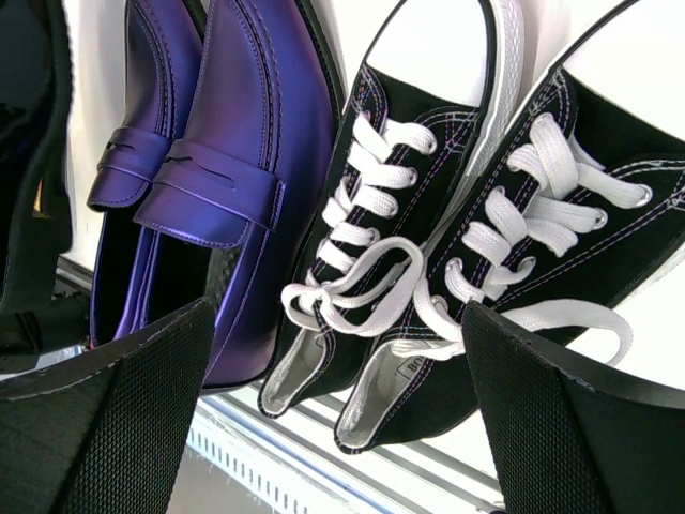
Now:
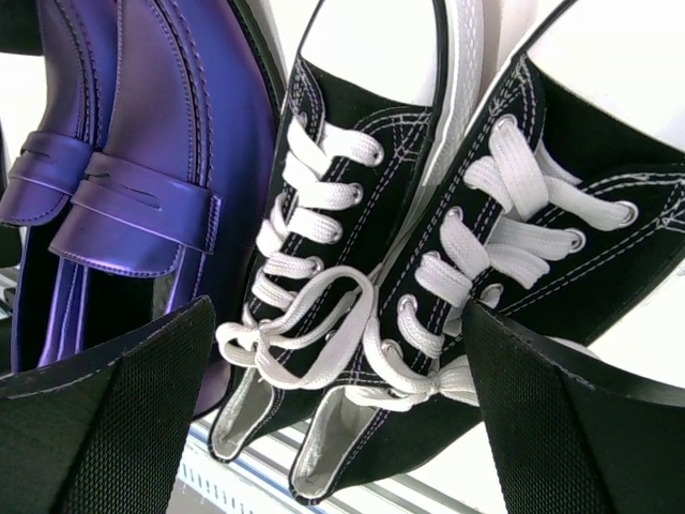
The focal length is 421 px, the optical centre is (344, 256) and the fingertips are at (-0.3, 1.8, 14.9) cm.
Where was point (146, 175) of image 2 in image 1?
[223, 159]
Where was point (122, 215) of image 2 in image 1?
[201, 193]
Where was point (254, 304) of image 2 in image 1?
[318, 268]
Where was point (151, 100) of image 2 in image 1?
[231, 97]
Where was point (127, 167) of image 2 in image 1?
[208, 152]
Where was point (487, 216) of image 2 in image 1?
[525, 191]
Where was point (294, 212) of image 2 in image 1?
[359, 189]
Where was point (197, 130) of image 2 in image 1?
[270, 123]
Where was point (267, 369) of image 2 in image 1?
[331, 317]
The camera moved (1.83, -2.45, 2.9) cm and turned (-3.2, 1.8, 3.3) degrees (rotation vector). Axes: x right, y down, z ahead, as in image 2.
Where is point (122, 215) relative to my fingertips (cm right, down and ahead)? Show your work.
Match in image 1: (201, 193)
Lens distortion: small
Without the rotation = (201, 193) rotated by (3.2, -1.8, -3.3) degrees = (180, 177)
Parallax in x = 180 - 122 = 58 px
Pixels from centre = 180 - 344 = -164 px
Depth = (focal length * move right - pixels from centre * move ahead) / parallax = (421 * 1.83 - (-164) * 2.9) / 58 = (770.43 - (-475.6)) / 58 = 1246.03 / 58 = 21.5 cm
Right of the camera = (x - centre x) * depth / focal length = (122 - 344) * 21.5 / 421 = -11.3 cm
Down from the camera = (y - centre y) * depth / focal length = (215 - 256) * 21.5 / 421 = -2.1 cm
Offset = (right, down, depth) - fingertips = (-11.3, -2.1, 21.5) - (-0.3, 1.8, 14.9) = (-11.0, -3.9, 6.6) cm
If I closed now, would that point be between the fingertips? no
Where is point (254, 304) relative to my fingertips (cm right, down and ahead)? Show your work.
Match in image 1: (318, 268)
Lens distortion: small
Without the rotation = (318, 268) rotated by (3.2, -1.8, -3.3) degrees = (305, 246)
Parallax in y = 246 - 304 = -58 px
Pixels from centre = 246 - 256 = -10 px
Depth = (focal length * move down - pixels from centre * move ahead) / parallax = (421 * (-2.45) - (-10) * 2.9) / (-58) = (-1031.45 - (-29)) / (-58) = -1002.45 / (-58) = 17.3 cm
Right of the camera = (x - centre x) * depth / focal length = (254 - 344) * 17.3 / 421 = -3.7 cm
Down from the camera = (y - centre y) * depth / focal length = (304 - 256) * 17.3 / 421 = 2.0 cm
Offset = (right, down, depth) - fingertips = (-3.7, 2.0, 17.3) - (-0.3, 1.8, 14.9) = (-3.4, 0.2, 2.4) cm
If I closed now, would that point be between the fingertips? no
